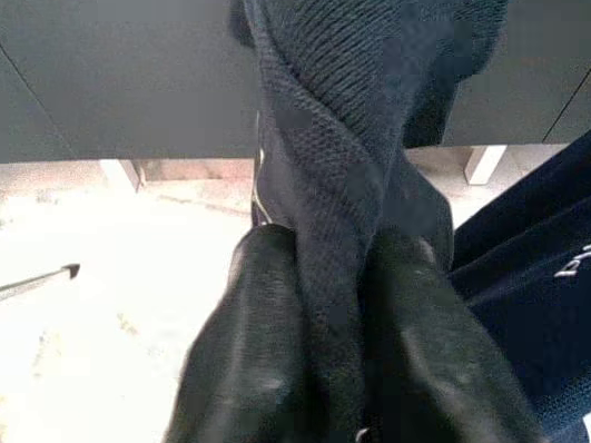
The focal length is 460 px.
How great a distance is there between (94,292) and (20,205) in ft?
0.886

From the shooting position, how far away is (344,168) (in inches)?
2.59

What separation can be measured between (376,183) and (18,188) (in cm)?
102.6

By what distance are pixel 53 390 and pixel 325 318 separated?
2.591 ft

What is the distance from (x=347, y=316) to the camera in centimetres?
6.6

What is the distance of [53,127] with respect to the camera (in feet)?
2.054

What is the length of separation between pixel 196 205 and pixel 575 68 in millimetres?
650

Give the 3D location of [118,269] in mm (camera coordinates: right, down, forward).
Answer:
(-318, 87, 810)

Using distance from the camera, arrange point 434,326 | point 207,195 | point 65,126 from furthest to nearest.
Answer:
1. point 207,195
2. point 65,126
3. point 434,326

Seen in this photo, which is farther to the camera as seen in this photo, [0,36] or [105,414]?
[105,414]

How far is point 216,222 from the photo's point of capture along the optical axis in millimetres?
851

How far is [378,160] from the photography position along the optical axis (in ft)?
0.227

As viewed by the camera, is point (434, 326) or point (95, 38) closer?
point (434, 326)

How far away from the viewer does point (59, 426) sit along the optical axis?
680mm

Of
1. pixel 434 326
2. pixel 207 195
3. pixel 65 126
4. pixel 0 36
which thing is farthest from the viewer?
pixel 207 195

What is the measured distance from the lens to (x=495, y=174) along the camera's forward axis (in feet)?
2.951

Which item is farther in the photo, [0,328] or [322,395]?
[0,328]

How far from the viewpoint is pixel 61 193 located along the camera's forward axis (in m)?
0.905

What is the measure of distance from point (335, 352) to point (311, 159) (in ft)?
0.093

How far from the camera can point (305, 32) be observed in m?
0.067

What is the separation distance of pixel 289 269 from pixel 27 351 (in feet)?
2.732

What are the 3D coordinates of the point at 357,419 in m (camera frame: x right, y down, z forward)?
(0.009, 0.029, 0.067)

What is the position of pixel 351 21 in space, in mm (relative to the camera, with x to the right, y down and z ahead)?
(8, -30, 66)
